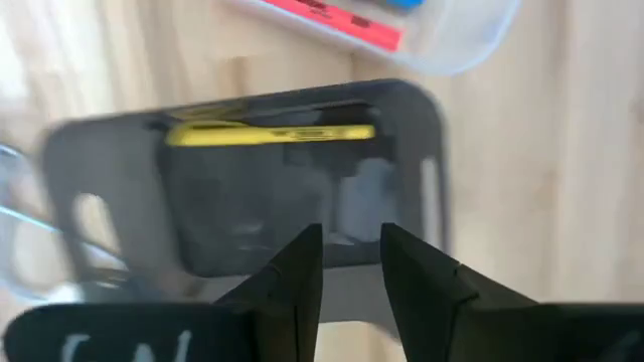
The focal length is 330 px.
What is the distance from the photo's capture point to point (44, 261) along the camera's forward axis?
0.258m

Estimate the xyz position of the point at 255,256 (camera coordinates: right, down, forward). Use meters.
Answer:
(-0.053, 0.056, 0.251)

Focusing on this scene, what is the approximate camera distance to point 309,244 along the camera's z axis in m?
0.087

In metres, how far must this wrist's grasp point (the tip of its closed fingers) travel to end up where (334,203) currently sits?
0.128

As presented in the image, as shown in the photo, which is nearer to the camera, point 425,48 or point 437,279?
point 437,279

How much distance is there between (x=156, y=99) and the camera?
0.744 ft

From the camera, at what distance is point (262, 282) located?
0.067m

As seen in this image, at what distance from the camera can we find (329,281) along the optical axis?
0.246 metres

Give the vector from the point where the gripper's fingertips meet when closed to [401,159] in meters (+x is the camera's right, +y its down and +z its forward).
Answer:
(0.043, -0.036, 0.116)

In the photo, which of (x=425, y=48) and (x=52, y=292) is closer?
(x=425, y=48)

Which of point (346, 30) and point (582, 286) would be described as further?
point (582, 286)

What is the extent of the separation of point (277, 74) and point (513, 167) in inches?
6.92

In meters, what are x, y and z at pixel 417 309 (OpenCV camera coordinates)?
(0.022, 0.029, 0.076)

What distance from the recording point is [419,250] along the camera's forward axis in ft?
0.271

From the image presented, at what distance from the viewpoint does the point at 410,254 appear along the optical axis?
0.080 m

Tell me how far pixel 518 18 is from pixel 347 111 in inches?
4.82

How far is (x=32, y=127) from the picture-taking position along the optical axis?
9.27 inches

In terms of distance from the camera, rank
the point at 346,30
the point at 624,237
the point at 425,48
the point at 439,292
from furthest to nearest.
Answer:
the point at 624,237, the point at 425,48, the point at 346,30, the point at 439,292

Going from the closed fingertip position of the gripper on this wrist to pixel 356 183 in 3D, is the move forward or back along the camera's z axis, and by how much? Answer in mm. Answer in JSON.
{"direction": "forward", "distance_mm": 124}

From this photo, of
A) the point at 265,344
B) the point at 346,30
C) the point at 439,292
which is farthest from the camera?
the point at 346,30

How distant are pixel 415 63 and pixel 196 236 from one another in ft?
0.658

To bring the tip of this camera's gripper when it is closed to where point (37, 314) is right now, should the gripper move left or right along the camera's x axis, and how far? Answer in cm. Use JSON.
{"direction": "left", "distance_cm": 4.2}

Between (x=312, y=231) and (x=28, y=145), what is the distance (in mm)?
261

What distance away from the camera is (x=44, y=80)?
22.8cm

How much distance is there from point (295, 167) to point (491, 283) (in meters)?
0.179

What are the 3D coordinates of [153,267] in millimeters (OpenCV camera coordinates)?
(-134, 66, 253)

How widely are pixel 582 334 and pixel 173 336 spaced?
4.6 cm
